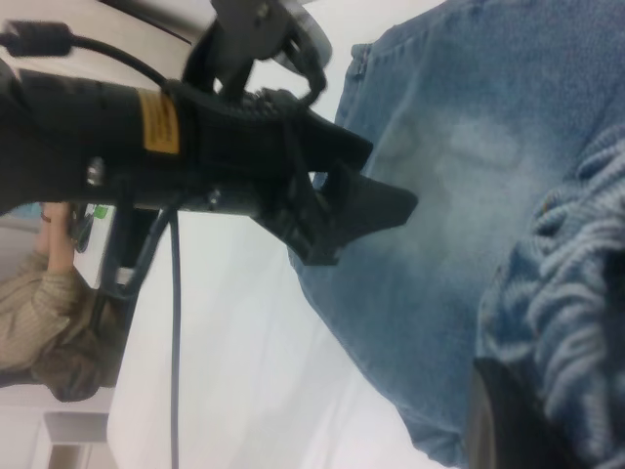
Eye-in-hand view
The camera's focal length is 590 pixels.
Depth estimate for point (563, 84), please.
29.1 cm
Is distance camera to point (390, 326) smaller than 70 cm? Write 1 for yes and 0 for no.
1
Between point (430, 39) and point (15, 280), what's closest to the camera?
point (430, 39)
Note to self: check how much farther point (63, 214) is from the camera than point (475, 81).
170.0 cm
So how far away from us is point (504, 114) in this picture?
32.1 cm
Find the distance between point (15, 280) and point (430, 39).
209.6 cm
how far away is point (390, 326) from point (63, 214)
190.4 cm
